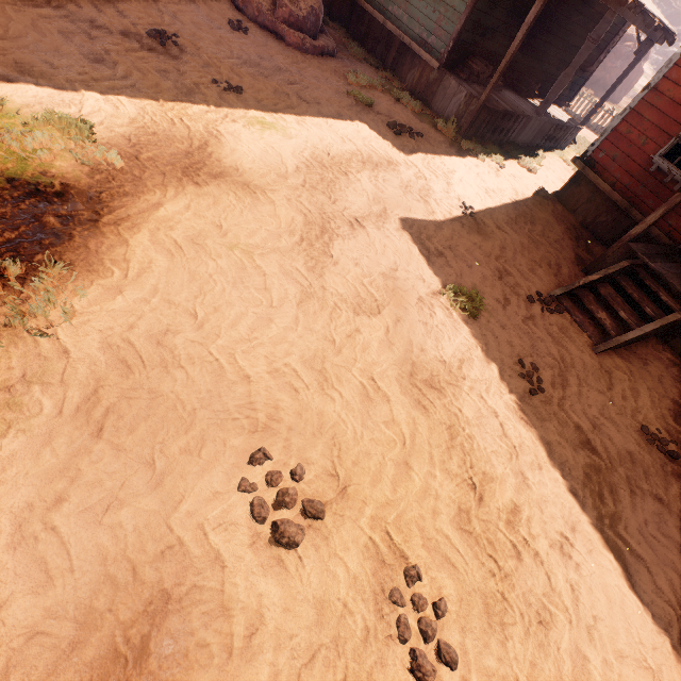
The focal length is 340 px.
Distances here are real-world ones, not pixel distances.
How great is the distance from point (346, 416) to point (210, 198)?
3.27 meters

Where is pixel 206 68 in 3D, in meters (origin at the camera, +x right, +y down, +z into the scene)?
(-2.61, -5.32, 6.66)

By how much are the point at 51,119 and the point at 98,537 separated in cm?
479

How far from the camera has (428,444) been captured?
11.1 ft

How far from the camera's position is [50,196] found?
3.61 metres

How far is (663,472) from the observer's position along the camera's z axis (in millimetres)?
4395

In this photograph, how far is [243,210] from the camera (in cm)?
443

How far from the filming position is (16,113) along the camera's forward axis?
162 inches

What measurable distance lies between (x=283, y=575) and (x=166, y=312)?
2394 mm

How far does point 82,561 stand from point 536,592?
348 cm

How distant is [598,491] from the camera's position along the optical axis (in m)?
3.85

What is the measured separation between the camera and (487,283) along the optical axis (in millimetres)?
5520

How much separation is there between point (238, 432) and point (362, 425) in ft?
3.73

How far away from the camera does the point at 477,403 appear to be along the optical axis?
3.90 meters

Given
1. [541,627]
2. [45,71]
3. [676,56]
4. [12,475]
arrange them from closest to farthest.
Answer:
1. [12,475]
2. [541,627]
3. [45,71]
4. [676,56]

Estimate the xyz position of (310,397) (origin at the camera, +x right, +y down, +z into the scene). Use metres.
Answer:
(-0.28, 0.53, 3.19)

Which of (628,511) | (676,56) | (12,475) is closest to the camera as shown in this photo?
(12,475)

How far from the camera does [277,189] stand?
4949 mm

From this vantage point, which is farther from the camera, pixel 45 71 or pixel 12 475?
pixel 45 71

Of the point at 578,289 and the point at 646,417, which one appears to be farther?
the point at 578,289

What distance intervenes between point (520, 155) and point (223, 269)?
33.1ft

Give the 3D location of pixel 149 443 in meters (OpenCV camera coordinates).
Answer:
(-1.42, 0.76, 2.53)

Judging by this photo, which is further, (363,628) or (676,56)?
(676,56)
